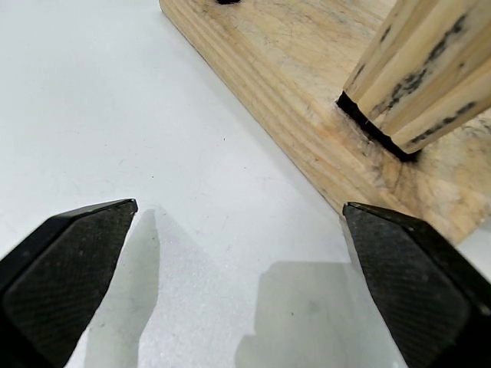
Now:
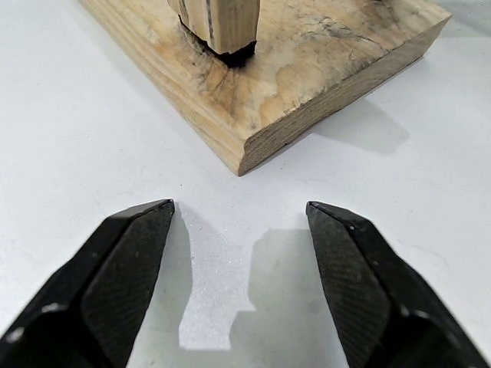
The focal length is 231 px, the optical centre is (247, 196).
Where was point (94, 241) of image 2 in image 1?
on the gripper
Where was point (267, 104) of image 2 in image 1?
moved
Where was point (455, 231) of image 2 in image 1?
hidden
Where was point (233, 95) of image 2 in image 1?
moved
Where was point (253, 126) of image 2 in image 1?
moved
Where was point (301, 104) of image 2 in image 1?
moved
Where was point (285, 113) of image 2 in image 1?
moved
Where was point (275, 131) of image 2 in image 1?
moved
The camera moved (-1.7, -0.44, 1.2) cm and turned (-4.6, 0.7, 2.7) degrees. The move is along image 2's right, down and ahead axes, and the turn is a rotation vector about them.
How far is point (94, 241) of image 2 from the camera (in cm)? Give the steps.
Match in image 1: it moves with the camera, so can't triangulate
Estimated depth ≈ 6.2 cm
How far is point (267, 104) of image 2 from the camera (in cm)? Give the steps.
Match in image 1: it moved, so can't triangulate
Estimated depth ≈ 9.2 cm
